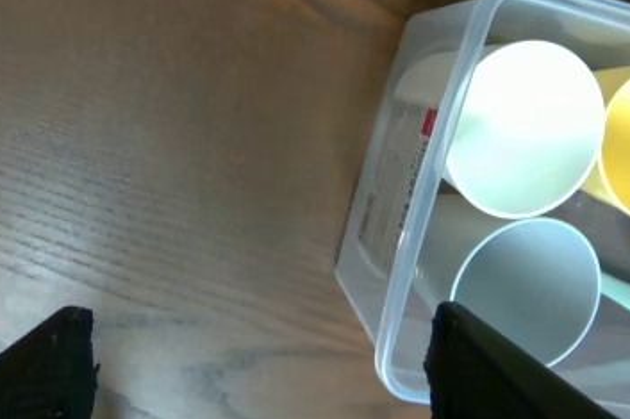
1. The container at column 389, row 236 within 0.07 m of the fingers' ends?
No
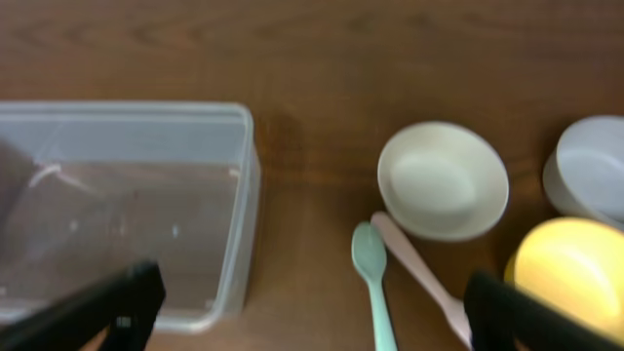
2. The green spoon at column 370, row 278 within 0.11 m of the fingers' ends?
No
